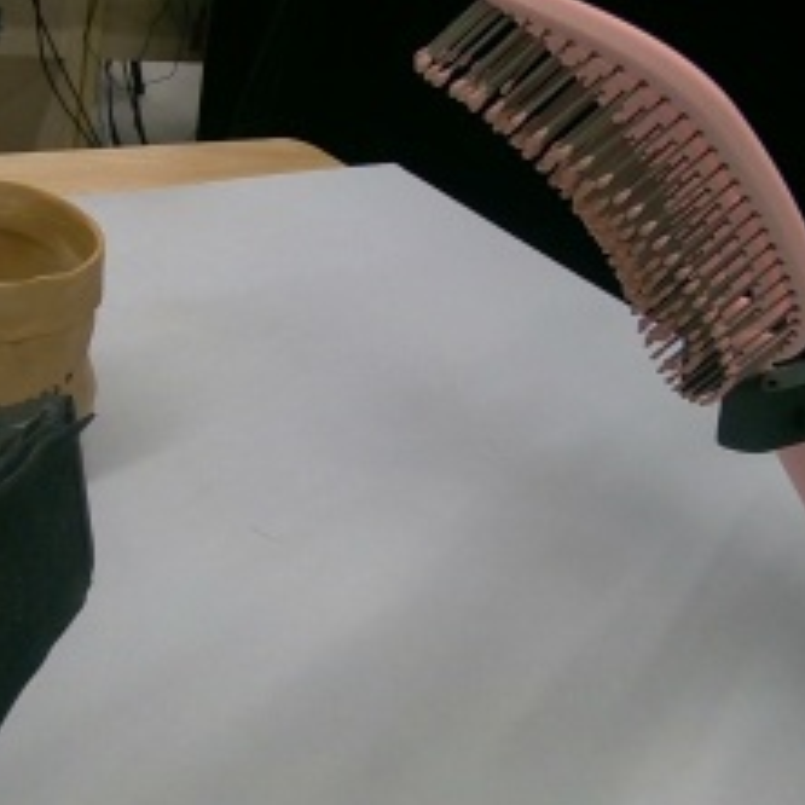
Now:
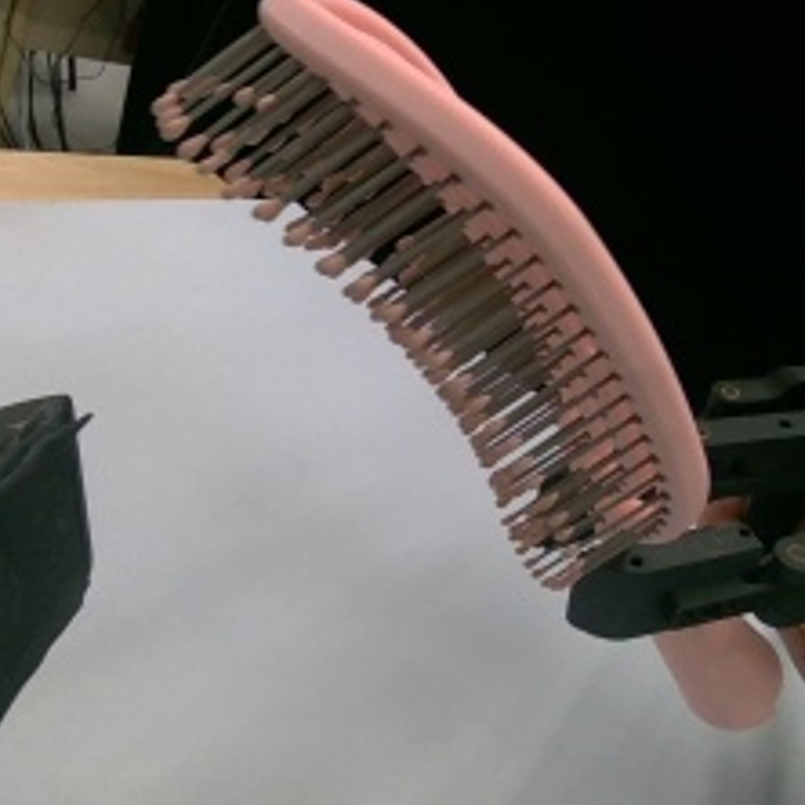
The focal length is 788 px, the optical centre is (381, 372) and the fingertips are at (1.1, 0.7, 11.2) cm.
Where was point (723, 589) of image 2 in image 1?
out of view
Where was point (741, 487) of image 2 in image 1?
out of view
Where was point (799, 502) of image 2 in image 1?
out of view
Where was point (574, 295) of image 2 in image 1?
[726, 156]
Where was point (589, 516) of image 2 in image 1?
[732, 349]
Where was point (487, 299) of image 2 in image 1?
[654, 177]
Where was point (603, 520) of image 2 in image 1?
[742, 353]
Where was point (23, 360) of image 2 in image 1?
[216, 312]
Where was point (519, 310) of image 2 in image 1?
[680, 179]
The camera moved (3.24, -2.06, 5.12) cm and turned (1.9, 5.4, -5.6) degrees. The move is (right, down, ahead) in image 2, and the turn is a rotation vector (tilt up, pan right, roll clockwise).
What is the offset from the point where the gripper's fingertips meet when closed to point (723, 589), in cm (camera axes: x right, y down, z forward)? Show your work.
Match in image 1: out of view, so can't triangulate
Estimated depth ≈ 16.7 cm
Right of the camera = (x - centre x) · depth / focal length = (723 - 381) · 16.7 / 788 = 7.2 cm
Down from the camera = (y - centre y) · depth / focal length = (589 - 372) · 16.7 / 788 = 4.6 cm
From the fingertips = (right, down, depth) - fingertips = (7.2, 4.6, 16.7) - (1.1, 0.7, 11.2) = (6.1, 3.9, 5.5) cm
Between the fingers? no
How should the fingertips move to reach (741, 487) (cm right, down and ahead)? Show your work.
Match in image 1: out of view, so can't triangulate
Estimated depth ≈ 20.6 cm
Right of the camera = (x - centre x) · depth / focal length = (741 - 381) · 20.6 / 788 = 9.4 cm
Down from the camera = (y - centre y) · depth / focal length = (487 - 372) · 20.6 / 788 = 3.0 cm
From the fingertips = (right, down, depth) - fingertips = (9.4, 3.0, 20.6) - (1.1, 0.7, 11.2) = (8.3, 2.3, 9.4) cm
Between the fingers? no
